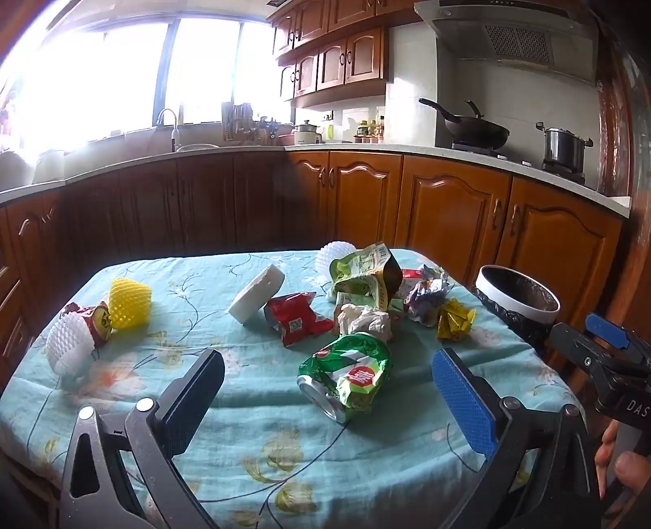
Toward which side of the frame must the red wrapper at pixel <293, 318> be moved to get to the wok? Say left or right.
right

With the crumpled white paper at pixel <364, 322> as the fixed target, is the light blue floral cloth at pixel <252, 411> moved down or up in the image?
up

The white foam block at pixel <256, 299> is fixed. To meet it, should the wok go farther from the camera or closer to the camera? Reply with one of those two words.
closer

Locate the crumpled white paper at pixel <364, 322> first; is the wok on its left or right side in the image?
right

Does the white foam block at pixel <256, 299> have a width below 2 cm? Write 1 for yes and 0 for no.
0

